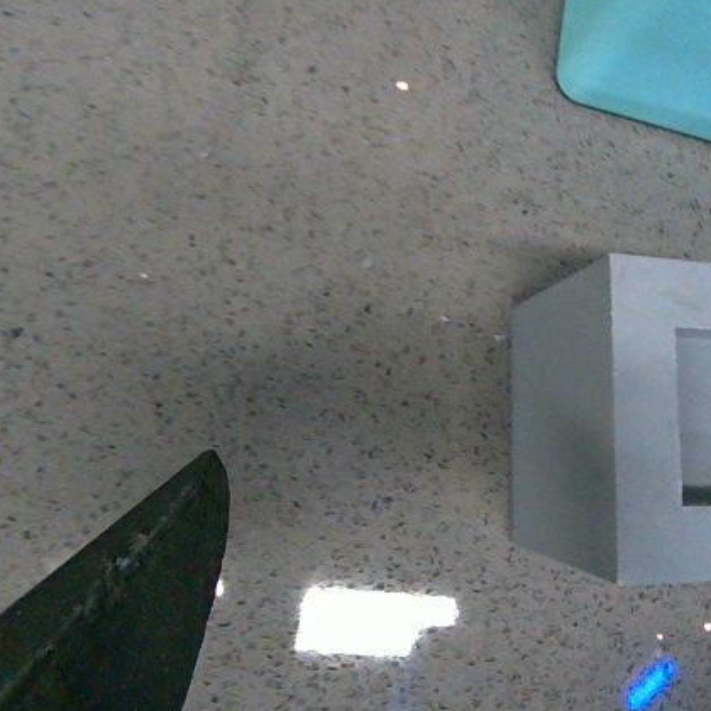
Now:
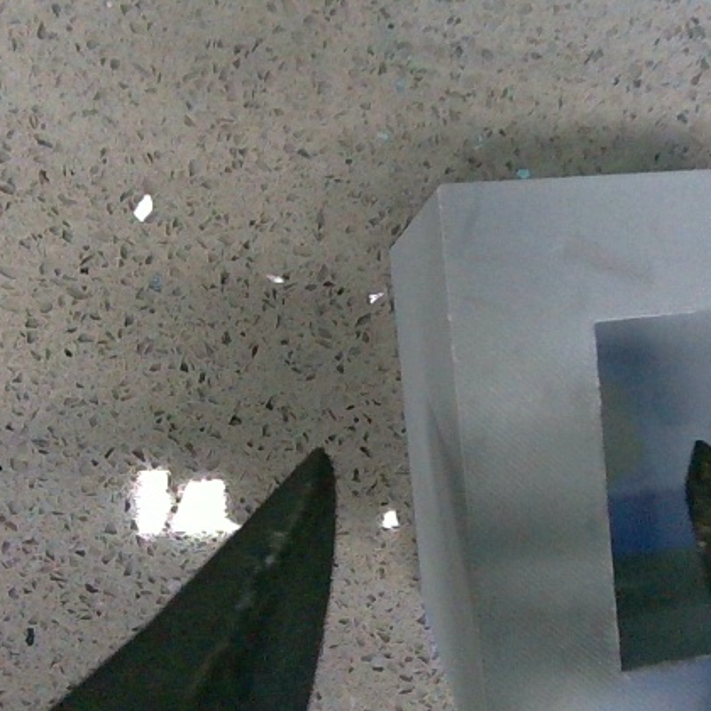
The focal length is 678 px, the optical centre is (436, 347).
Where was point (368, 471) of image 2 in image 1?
[484, 449]
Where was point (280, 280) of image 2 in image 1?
[443, 318]
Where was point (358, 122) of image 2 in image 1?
[499, 230]
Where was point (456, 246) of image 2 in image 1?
[616, 281]
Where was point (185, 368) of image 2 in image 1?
[378, 364]
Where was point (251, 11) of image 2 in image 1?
[444, 157]
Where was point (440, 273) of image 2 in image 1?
[606, 294]
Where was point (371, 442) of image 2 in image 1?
[488, 430]
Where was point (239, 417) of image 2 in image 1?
[407, 401]
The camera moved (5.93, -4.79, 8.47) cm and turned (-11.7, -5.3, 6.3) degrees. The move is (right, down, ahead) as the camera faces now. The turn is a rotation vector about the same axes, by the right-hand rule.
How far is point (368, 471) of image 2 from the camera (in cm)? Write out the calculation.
In image 1: (484, 449)
Lens distortion: small
Corrected for the turn = (484, 449) rotated by (11.7, 5.3, -6.3) degrees = (550, 301)
Shift in x = 550 - 368 = 182 px
Pixels from centre = 550 - 436 = 114 px
Depth = (focal length * move right - pixels from centre * move ahead) / shift = (678 * 5.93 - 114 * 8.47) / 182 = (4020.54 - 965.58) / 182 = 3054.96 / 182 = 16.8 cm
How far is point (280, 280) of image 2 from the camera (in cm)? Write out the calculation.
In image 1: (443, 318)
Lens distortion: small
Corrected for the turn = (443, 318) rotated by (11.7, 5.3, -6.3) degrees = (496, 172)
Shift in x = 496 - 280 = 216 px
Pixels from centre = 496 - 436 = 60 px
Depth = (focal length * move right - pixels from centre * move ahead) / shift = (678 * 5.93 - 60 * 8.47) / 216 = (4020.54 - 508.2) / 216 = 3512.34 / 216 = 16.3 cm
